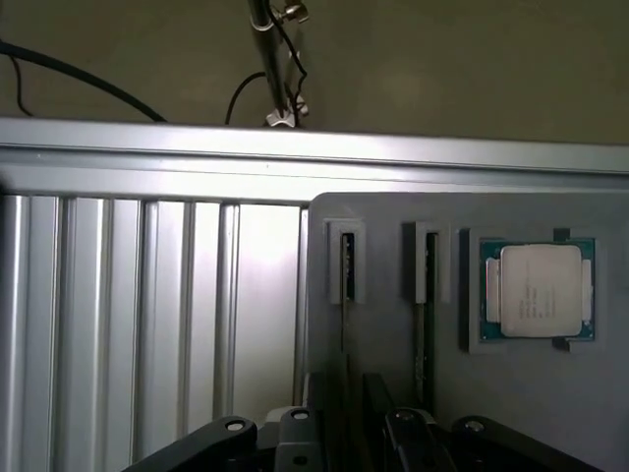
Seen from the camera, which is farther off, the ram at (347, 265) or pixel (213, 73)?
Pixel (213, 73).

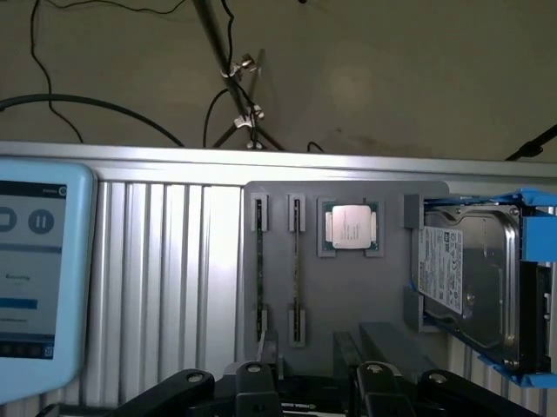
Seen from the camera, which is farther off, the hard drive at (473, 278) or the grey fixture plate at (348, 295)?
The grey fixture plate.

